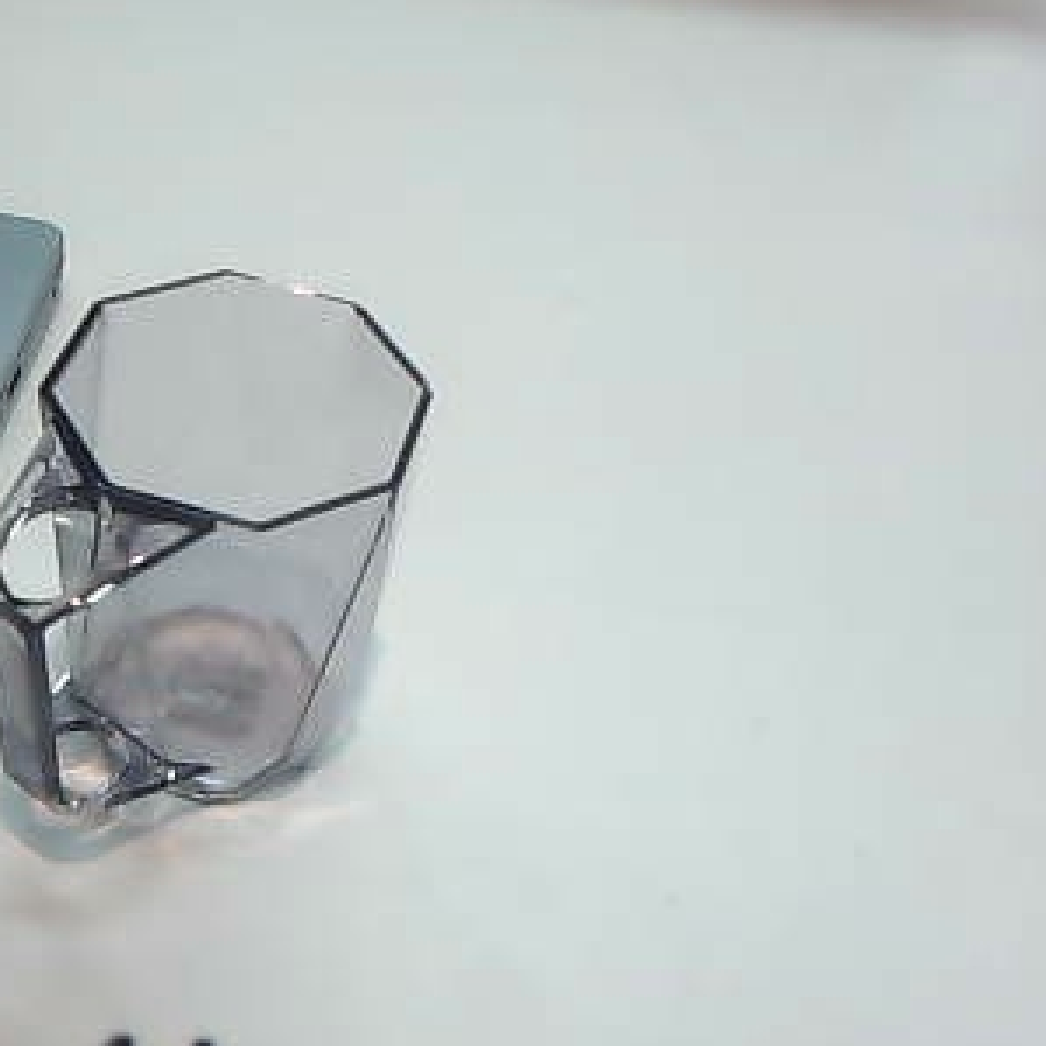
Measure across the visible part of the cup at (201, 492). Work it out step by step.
Actual span ≈ 12.5 cm
Opposite edges: (123, 802), (254, 283)
Span in the image = √((254 - 123)² + (802 - 283)²) = 535 px
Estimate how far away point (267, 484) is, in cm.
38.1
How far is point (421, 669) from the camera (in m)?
0.412
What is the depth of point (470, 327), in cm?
51.9
